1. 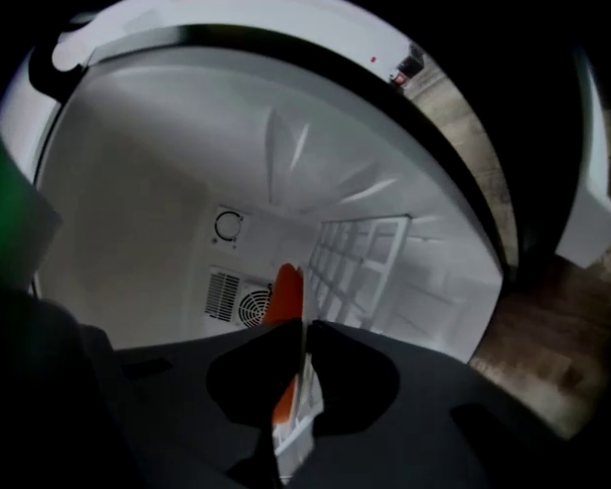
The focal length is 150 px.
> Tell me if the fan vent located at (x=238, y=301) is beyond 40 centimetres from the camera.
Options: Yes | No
No
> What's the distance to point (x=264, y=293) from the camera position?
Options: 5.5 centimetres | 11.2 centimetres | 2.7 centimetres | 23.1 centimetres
23.1 centimetres
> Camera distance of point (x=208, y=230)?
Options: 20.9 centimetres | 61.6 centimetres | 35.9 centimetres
20.9 centimetres
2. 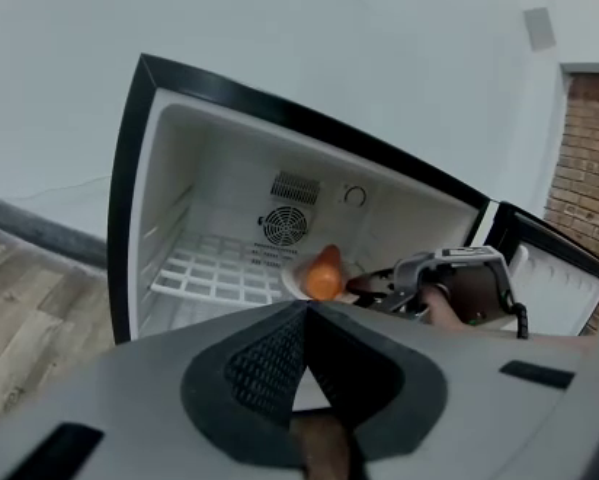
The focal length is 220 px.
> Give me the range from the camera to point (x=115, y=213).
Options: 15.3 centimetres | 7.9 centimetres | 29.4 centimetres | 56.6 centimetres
15.3 centimetres
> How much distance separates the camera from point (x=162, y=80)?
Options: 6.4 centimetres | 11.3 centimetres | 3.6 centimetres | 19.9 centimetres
11.3 centimetres
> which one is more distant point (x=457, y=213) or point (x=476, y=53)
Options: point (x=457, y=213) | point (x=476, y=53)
point (x=476, y=53)
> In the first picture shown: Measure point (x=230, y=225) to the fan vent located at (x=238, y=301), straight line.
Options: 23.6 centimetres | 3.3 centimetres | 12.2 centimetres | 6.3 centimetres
12.2 centimetres
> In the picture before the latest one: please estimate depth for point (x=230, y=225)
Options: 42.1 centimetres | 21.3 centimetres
21.3 centimetres
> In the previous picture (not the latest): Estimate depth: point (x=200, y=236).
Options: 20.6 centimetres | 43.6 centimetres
20.6 centimetres
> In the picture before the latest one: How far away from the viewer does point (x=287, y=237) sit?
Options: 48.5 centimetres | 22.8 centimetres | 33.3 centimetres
22.8 centimetres
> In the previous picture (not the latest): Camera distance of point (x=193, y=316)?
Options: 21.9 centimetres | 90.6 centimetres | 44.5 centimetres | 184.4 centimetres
21.9 centimetres
